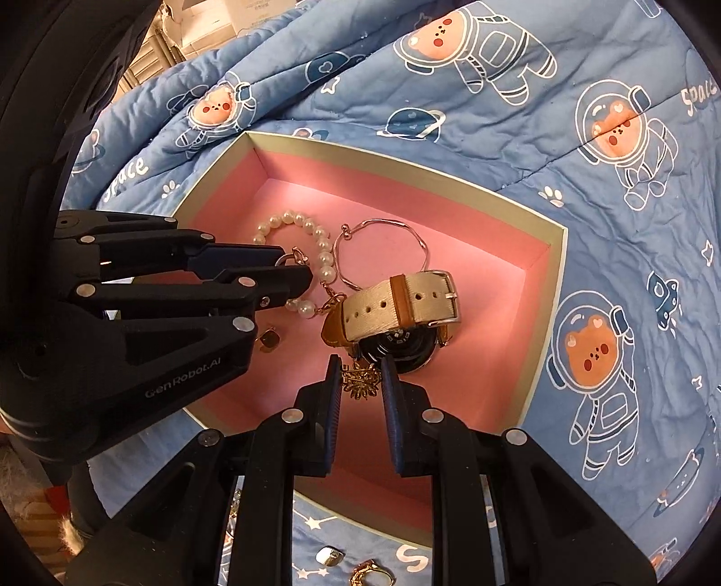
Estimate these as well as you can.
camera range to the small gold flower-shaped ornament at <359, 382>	5 inches
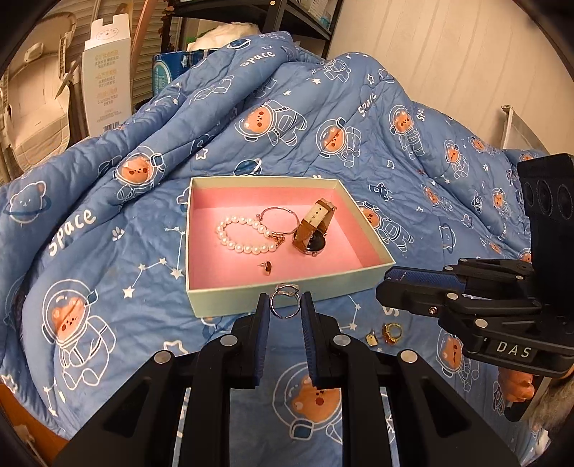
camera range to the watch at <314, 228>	9 inches
